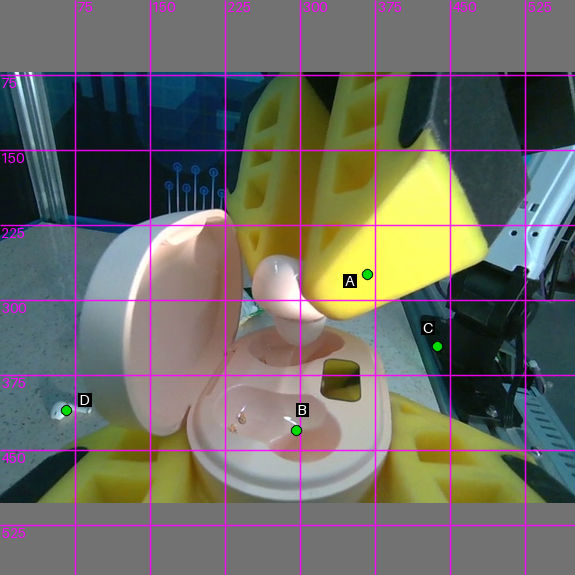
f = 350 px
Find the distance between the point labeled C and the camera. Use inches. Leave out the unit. 18.8
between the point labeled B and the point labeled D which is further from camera point labeled D
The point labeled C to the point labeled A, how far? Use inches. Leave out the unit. 17.9
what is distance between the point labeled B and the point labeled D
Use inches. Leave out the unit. 13.3
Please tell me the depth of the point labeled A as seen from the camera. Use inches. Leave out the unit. 2.9
